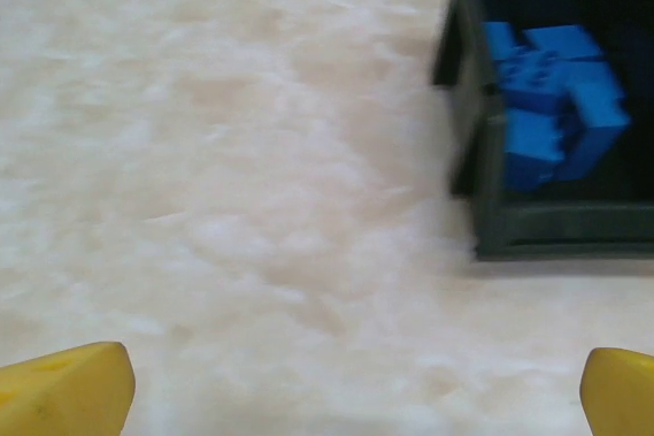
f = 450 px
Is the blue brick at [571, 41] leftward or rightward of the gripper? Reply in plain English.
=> Right for the blue brick at [571, 41].
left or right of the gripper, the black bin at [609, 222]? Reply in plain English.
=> Right!
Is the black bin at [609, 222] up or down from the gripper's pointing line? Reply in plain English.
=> It's down.
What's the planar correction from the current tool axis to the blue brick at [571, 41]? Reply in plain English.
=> Go 13.7 centimeters right and 3.9 centimeters up.
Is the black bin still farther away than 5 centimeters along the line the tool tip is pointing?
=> Yes.
